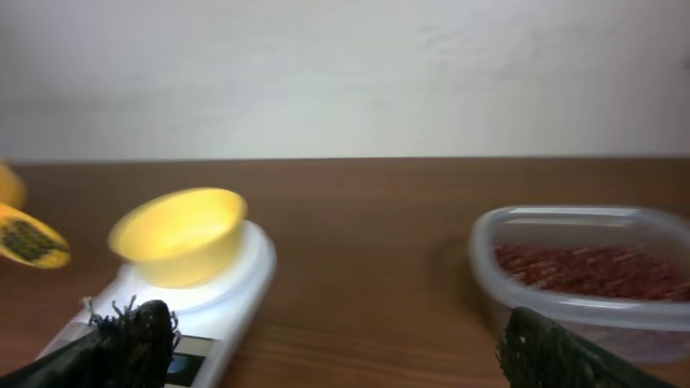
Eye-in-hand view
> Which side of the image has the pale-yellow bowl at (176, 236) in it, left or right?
left
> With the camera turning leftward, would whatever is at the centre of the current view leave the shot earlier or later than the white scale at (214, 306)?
earlier
